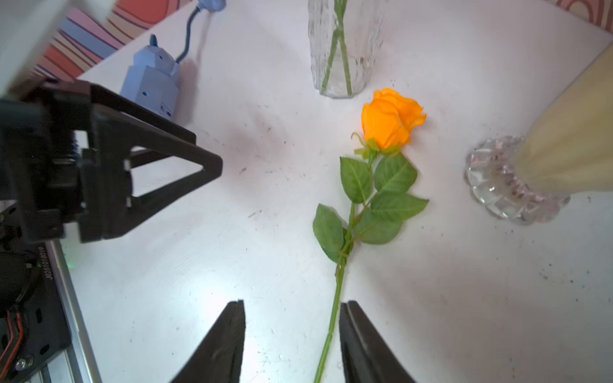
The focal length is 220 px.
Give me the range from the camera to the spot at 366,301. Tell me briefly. The estimated depth of the spot at 366,301 from the camera is 21.9 cm.
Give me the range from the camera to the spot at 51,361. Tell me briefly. The estimated depth of the spot at 51,361 from the camera is 21.6 cm.
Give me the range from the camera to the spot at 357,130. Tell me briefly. The estimated depth of the spot at 357,130 from the camera is 27.9 cm.
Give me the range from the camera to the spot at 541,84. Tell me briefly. The estimated depth of the spot at 541,84 from the camera is 28.3 cm.
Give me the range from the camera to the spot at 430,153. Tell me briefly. The estimated depth of the spot at 430,153 from the camera is 26.3 cm.
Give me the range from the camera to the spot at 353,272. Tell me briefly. The estimated depth of the spot at 353,272 from the camera is 22.8 cm.
